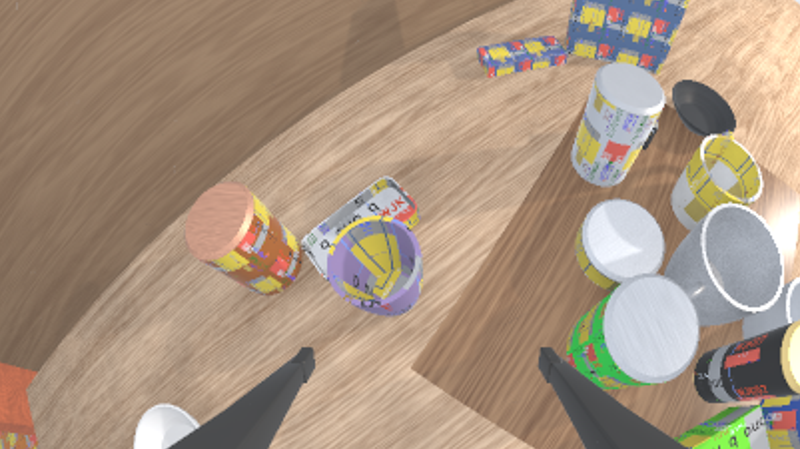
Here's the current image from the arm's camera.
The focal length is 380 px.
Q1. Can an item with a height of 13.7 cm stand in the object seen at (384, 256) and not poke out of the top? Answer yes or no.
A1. no

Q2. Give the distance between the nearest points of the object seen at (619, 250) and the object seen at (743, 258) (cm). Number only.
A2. 0.9

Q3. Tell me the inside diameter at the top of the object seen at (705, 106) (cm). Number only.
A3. 9.4

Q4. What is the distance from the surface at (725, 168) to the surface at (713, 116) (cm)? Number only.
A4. 12.8

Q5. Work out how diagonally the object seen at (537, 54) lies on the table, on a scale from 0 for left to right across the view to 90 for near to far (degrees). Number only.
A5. 13

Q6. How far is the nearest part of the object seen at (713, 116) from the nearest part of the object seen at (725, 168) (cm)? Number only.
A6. 1.6

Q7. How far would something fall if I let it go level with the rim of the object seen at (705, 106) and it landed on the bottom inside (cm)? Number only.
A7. 2.4

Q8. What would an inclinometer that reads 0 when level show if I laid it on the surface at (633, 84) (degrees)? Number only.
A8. 0

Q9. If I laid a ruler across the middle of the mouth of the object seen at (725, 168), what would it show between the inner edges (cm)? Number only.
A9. 7.0

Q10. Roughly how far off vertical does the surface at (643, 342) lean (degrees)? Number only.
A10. 90

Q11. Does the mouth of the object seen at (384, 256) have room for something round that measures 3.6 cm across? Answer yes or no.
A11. yes

